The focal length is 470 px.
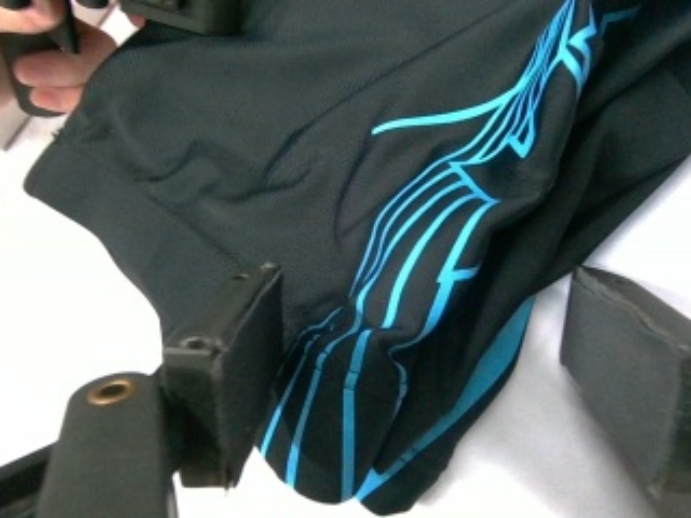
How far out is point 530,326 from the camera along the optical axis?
108 millimetres

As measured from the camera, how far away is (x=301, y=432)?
8.9 centimetres

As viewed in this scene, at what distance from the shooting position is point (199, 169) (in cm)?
16.3

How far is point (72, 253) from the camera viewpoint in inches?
8.92

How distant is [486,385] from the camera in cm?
10.2

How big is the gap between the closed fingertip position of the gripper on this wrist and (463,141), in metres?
0.04

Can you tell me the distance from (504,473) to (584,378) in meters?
0.03

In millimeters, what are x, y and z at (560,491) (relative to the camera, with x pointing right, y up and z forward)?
(45, -48, 94)

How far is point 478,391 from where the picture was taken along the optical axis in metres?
0.10

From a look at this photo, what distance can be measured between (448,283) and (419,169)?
4.2 cm

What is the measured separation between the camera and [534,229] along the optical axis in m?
0.09

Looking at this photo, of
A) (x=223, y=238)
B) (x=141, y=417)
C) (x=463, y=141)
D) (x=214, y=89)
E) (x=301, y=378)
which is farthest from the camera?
(x=214, y=89)

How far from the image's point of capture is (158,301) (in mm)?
149

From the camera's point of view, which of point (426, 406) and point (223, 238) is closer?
point (426, 406)

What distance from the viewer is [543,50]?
101mm

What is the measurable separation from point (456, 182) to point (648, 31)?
0.160 ft

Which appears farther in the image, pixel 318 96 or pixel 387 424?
pixel 318 96

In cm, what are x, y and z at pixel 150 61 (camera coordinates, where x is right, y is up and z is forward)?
(-7.0, 7.2, 17.4)

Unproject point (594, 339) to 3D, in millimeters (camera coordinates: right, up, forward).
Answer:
(42, -14, 76)

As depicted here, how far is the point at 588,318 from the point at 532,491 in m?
0.04

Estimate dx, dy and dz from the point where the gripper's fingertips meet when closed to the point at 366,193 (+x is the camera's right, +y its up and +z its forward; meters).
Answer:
(-0.011, 0.026, 0.012)

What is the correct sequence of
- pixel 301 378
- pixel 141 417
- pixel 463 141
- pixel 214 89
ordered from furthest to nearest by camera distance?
pixel 214 89, pixel 463 141, pixel 301 378, pixel 141 417

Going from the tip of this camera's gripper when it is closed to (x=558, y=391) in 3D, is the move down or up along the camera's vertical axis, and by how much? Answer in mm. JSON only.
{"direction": "down", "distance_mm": 21}

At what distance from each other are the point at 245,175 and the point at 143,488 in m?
0.12

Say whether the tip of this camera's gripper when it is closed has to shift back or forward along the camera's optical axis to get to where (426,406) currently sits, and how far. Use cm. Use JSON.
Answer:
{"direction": "back", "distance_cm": 1.8}

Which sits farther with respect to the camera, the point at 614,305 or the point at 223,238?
the point at 223,238
